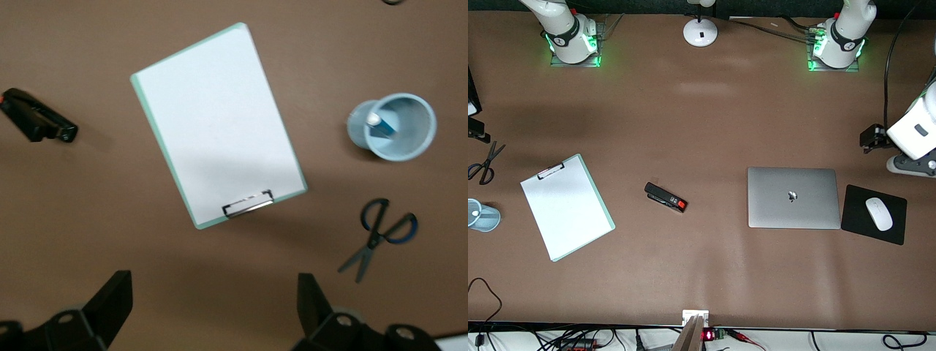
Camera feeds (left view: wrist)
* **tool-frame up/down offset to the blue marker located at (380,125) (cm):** up 10
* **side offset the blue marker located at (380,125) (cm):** right 21
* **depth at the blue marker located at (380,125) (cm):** 39
